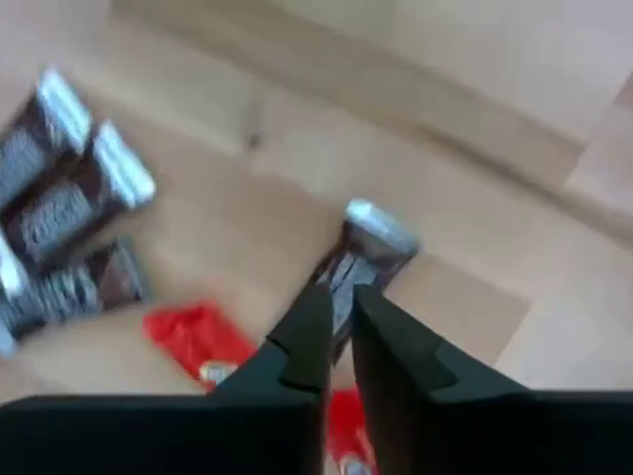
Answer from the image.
Operator: How far does the point at (326, 297) lie from the point of view of this shot?
Robot: Roughly 9.7 centimeters.
Operator: What's the depth of the point at (364, 350) in this frame?
Robot: Roughly 8.9 centimeters from the viewpoint.
Operator: The point at (12, 286) vs the point at (590, 42): how much deeper into the scene is the first?
Robot: Roughly 4.4 centimeters farther from the camera.
Operator: Which is the far one, the point at (294, 206) or the point at (38, 335)?
Robot: My answer is the point at (38, 335).
Operator: The point at (367, 57) — depth?
Robot: 15.6 centimeters, roughly.
